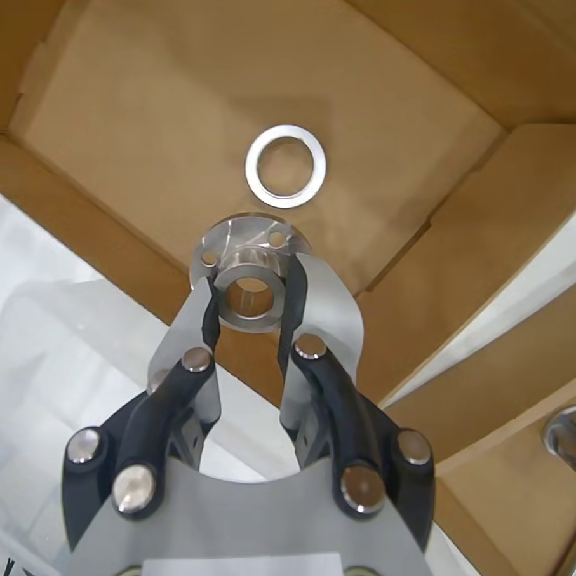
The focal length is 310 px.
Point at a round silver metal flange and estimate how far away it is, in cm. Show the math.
Pixel: (279, 132)
Edges: (279, 208), (292, 125)
Size in pixels = sqrt((292 - 279)**2 + (208 - 125)**2) = 84 px
True size ~ 5.4 cm
Distance = focal length * true size / size in pixels = 310 * 5.4 / 84 = 19.9 cm
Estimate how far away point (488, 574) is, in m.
0.178
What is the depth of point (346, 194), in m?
0.211
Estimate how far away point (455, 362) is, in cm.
21.4
